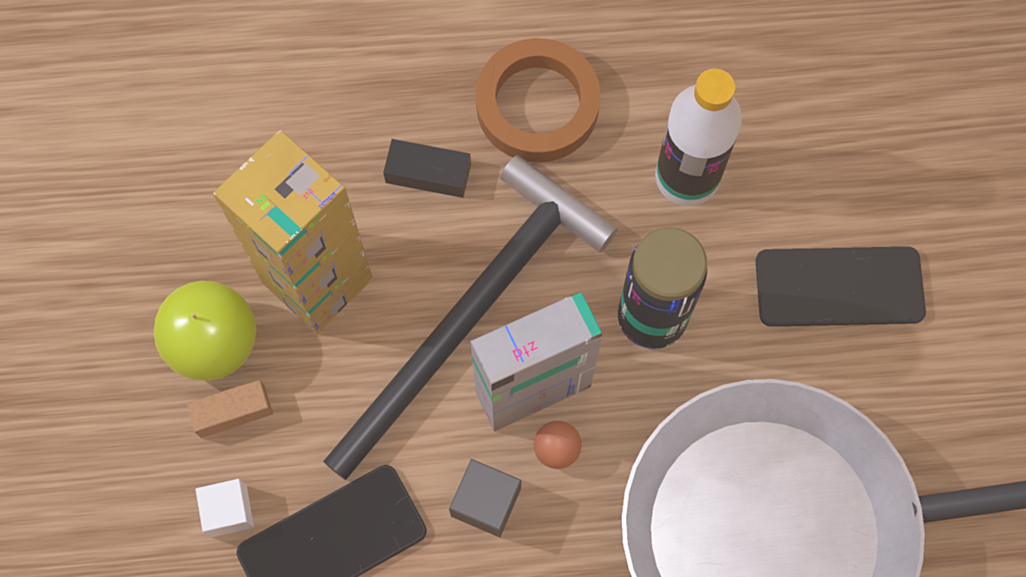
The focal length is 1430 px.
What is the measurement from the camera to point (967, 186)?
1272 millimetres

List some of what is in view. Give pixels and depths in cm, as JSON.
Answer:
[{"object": "bottle", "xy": [699, 139], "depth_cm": 113.8}, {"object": "phone", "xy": [840, 286], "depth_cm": 123.5}]

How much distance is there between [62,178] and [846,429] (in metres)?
0.716

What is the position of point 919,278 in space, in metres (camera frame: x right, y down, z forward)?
(0.352, -0.009, 1.237)

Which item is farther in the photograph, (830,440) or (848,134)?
(848,134)

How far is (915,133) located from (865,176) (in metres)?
0.064

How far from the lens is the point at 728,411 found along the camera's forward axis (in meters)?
1.190

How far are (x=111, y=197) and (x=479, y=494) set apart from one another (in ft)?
1.407

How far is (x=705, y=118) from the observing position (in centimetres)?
112.0

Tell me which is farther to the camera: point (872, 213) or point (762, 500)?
point (872, 213)

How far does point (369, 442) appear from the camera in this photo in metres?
1.181

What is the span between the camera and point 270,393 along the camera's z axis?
121.5 cm

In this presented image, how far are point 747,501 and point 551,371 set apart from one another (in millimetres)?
219

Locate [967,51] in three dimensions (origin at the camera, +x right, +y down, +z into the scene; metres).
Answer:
(0.416, -0.217, 1.311)

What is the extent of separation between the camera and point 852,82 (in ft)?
4.272

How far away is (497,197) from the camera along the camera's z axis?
4.162ft

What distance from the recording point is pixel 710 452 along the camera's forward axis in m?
1.196
